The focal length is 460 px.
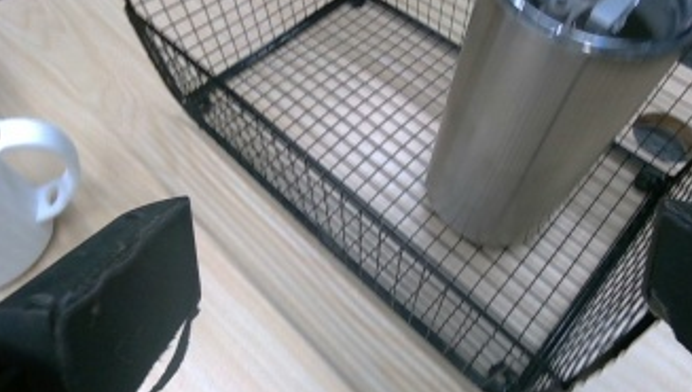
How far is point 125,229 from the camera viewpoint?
2.88 inches

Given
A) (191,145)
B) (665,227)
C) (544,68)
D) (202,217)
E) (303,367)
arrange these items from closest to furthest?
(665,227) < (544,68) < (303,367) < (202,217) < (191,145)

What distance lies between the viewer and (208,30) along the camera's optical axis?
422 mm

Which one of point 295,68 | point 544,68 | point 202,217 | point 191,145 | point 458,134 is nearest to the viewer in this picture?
point 544,68

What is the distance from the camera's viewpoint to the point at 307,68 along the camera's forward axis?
0.391 m

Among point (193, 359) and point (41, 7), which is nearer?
point (193, 359)

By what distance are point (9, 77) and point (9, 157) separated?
3.58 inches

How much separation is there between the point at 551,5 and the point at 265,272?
22.5cm

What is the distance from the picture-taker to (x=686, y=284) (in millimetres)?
71

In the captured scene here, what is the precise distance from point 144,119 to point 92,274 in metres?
0.346

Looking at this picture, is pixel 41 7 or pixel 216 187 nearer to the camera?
pixel 216 187

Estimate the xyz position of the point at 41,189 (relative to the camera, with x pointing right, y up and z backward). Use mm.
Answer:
(-200, 4, -316)

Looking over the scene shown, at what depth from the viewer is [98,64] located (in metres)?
0.410

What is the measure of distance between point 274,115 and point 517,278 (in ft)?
0.713

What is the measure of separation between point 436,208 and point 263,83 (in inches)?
7.29

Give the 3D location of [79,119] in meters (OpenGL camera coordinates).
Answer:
(-0.213, 0.061, -0.381)

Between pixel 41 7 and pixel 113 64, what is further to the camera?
pixel 41 7

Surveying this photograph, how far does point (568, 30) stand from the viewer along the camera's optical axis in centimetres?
15.7

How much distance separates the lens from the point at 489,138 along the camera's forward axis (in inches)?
8.39

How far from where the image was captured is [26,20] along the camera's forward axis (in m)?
0.446

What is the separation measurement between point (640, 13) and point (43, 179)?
39.5cm

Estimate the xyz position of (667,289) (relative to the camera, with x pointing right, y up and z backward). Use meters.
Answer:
(0.055, -0.016, -0.075)

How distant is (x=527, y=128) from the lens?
19.6 centimetres
